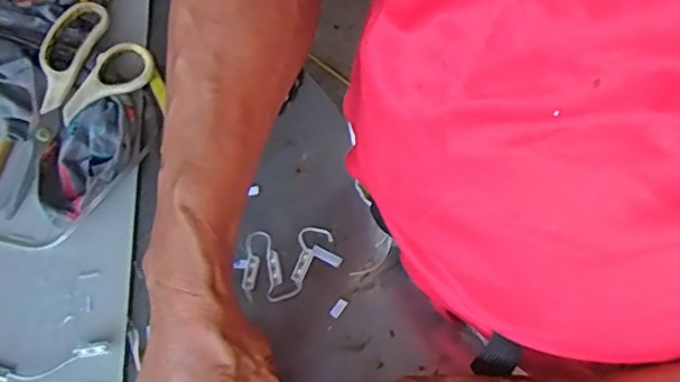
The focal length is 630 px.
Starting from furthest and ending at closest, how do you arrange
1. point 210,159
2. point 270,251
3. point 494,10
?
point 270,251 > point 210,159 > point 494,10

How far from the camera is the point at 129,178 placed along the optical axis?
537mm

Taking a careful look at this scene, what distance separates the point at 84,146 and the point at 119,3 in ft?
0.523

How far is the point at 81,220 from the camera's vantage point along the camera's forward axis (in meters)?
0.523

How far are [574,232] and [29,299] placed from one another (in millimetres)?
423

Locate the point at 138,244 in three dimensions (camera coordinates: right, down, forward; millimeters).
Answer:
(-156, 43, 524)

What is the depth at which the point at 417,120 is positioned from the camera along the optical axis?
0.933 feet

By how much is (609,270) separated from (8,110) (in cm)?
50.6

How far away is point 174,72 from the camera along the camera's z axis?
0.355 meters

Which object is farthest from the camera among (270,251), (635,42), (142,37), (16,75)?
(142,37)

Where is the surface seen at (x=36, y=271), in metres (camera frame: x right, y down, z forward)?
(-0.229, 0.063, 0.520)

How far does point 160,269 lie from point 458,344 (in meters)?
0.211

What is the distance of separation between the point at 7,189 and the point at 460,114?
436 mm

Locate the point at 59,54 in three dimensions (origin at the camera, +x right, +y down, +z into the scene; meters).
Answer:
(-0.236, -0.117, 0.586)

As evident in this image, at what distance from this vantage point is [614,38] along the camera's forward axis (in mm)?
209

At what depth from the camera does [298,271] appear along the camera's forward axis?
483mm

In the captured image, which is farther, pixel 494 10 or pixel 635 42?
pixel 494 10

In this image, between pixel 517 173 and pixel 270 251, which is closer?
pixel 517 173

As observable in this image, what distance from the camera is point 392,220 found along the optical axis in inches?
13.59

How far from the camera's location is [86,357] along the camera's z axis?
18.82 inches

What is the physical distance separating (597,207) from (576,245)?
0.020 m

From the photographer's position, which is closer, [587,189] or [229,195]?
[587,189]

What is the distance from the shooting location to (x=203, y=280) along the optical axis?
1.152ft
